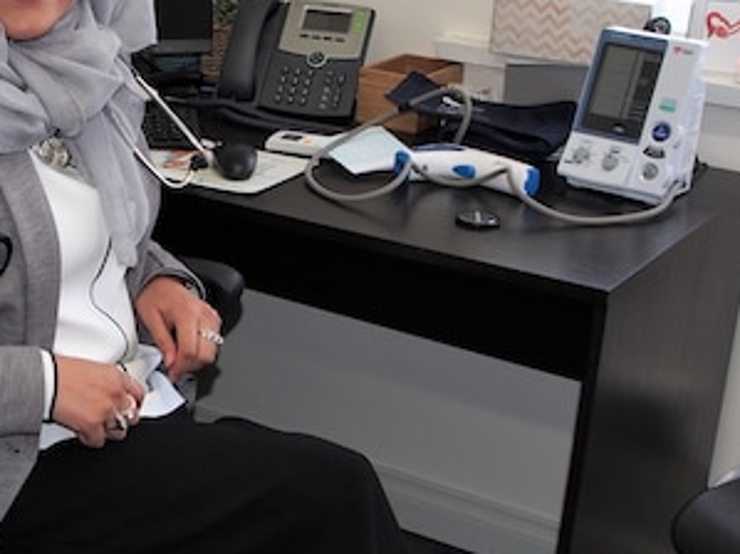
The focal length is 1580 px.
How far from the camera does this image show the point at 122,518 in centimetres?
155

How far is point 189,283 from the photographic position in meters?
1.87

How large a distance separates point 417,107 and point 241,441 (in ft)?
2.73

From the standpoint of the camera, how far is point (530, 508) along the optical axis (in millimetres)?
2666

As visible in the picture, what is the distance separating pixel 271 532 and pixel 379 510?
0.11 metres

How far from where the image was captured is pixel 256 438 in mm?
1631

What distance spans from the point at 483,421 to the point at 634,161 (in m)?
0.68

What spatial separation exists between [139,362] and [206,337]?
0.28 feet

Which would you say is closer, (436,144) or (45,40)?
(45,40)

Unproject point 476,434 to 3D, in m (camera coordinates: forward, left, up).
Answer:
(2.68, -0.17, -0.26)

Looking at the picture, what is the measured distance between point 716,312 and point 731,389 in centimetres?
21

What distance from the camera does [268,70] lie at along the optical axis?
2.46m

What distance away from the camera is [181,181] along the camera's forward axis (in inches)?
82.2

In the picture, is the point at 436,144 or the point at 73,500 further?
the point at 436,144

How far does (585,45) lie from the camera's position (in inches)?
93.1

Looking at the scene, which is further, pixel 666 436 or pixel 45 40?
pixel 666 436

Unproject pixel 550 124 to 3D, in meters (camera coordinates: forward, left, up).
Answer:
(2.28, -0.25, 0.21)

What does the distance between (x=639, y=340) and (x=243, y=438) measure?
0.58 metres

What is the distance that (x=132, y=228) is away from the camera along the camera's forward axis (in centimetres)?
175

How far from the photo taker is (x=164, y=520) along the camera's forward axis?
1.55 m

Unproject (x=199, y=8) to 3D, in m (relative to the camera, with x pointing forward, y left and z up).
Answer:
(2.50, 0.27, 0.43)
